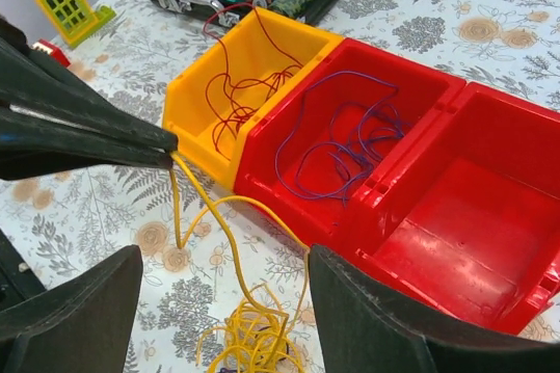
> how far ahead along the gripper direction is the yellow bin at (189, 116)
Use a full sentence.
The yellow bin lies ahead of the gripper tips, along the gripper axis, by 281 millimetres.
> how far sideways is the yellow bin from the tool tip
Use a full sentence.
The sideways correction needed to align the end effector with the yellow bin is 42 millimetres to the left.
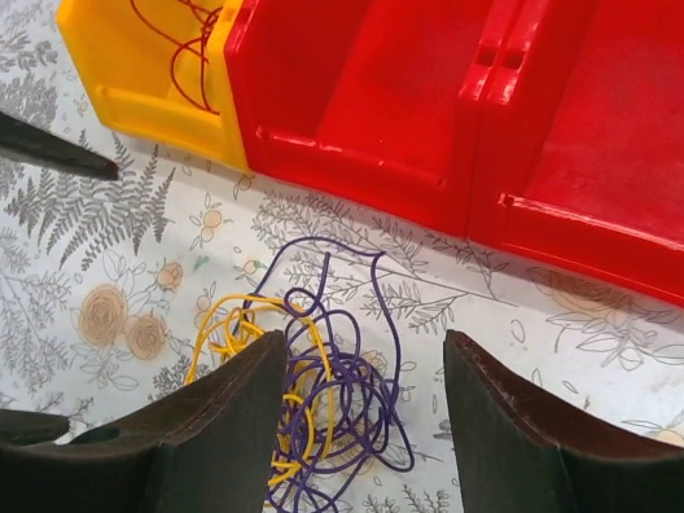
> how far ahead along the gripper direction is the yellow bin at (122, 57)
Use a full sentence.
The yellow bin lies ahead of the gripper tips, along the gripper axis, by 210 millimetres.
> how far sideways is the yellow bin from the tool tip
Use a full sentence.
The sideways correction needed to align the end effector with the yellow bin is 145 millimetres to the left.
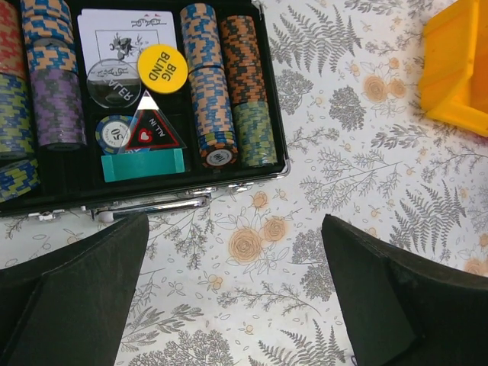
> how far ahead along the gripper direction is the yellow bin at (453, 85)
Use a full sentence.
The yellow bin lies ahead of the gripper tips, along the gripper axis, by 268 millimetres.
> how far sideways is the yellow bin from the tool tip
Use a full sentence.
The sideways correction needed to align the end effector with the yellow bin is 281 millimetres to the right.
